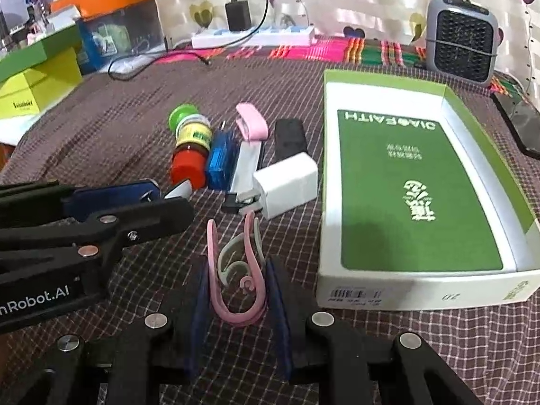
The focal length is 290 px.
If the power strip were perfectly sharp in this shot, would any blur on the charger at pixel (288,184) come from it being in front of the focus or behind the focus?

In front of the focus

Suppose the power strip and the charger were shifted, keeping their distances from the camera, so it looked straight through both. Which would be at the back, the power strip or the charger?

The power strip

